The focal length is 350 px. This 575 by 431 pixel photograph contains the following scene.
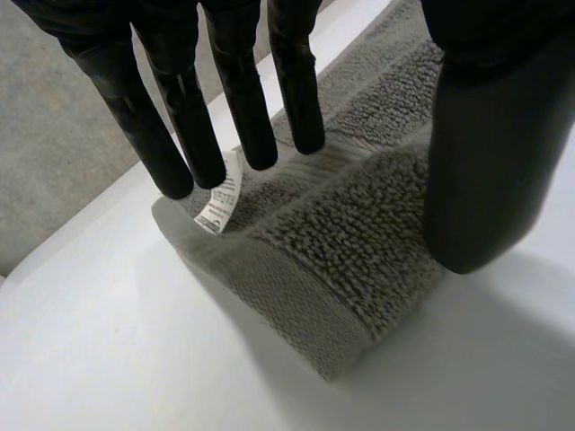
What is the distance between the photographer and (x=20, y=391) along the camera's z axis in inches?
9.20

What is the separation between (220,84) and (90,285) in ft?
1.45

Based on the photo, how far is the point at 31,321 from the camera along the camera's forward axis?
31.9 cm

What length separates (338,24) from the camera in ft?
1.64

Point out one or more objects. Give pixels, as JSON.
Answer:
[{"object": "white label", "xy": [220, 205]}]

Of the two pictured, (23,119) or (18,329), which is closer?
(18,329)

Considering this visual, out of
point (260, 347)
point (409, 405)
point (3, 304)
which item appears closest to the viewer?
point (409, 405)

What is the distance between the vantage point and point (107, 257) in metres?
0.33

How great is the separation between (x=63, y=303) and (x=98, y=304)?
69 millimetres

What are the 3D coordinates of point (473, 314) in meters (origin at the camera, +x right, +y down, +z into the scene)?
(0.063, 0.033, 0.120)

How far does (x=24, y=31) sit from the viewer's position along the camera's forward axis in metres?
0.49

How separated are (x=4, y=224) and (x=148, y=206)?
13.95 inches

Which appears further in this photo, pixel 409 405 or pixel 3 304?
pixel 3 304

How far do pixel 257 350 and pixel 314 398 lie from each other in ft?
0.11

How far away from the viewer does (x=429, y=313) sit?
0.13 metres

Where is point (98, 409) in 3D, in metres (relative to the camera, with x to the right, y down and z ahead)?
(-0.096, 0.096, 0.176)

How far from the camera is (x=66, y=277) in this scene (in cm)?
35.3

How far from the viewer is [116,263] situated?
301 mm
